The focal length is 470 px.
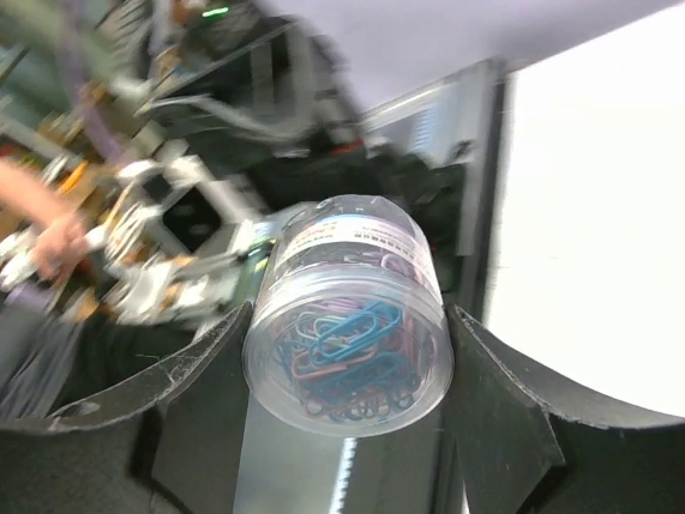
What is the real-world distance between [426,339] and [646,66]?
582 mm

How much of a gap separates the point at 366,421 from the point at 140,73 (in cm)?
74.7

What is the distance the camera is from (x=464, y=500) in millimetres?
444

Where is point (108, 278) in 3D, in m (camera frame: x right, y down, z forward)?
(-0.534, 0.049, 1.082)

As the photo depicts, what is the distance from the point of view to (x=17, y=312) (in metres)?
0.987

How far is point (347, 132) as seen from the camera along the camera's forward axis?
10.79 inches

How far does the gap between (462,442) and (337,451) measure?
488 millimetres

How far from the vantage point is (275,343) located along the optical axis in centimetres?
12.3

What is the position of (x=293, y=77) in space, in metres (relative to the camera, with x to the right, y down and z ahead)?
(-0.023, -0.084, 0.219)

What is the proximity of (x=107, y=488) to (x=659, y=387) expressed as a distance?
43.8cm

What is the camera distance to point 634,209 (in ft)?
1.516

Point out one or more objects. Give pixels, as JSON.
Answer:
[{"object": "clear jar", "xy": [347, 324]}]

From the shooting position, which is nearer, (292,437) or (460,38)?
(292,437)

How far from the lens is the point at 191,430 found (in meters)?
0.091

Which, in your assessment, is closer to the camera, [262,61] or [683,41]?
[262,61]

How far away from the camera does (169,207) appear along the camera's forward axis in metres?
0.295

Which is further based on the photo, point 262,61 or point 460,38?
point 460,38

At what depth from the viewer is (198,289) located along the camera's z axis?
0.998 metres
